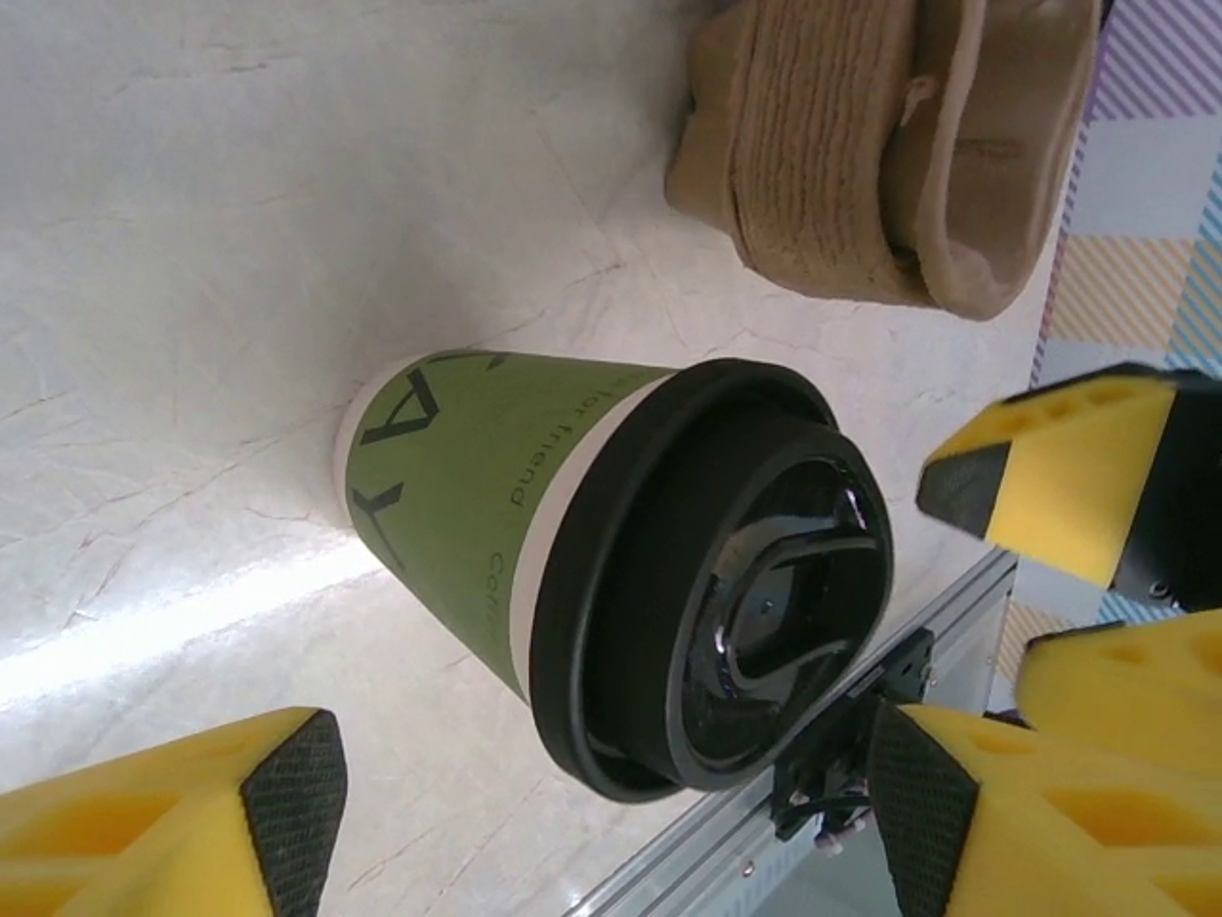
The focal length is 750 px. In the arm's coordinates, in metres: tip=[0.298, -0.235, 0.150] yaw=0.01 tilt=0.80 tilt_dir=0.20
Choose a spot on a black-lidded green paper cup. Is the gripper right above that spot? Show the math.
Black-lidded green paper cup: pixel (655, 545)
Where the gripper would land: (216, 490)
Error right in the picture ≈ 0.026 m
Error up in the picture ≈ 0.014 m (as if seen from straight overhead; perspective puts the point's pixel below the landing spot)
Picture right, in the arm's axes = (cos(yaw), sin(yaw)) = (cos(0.01), sin(0.01)) = (1.000, 0.010)
Picture up, in the arm's axes = (-sin(yaw), cos(yaw)) = (-0.010, 1.000)
Move = error right × picture right + error up × picture up = 0.026 × (1.000, 0.010) + 0.014 × (-0.010, 1.000) = (0.026, 0.014) m
Goal = tip + move = (0.298, -0.235) + (0.026, 0.014) = (0.324, -0.221) m
Distance to move = √(0.026² + 0.014²) = 0.030 m
Lined up (within 0.02 m)? 0.030 ≥ 0.02, so no
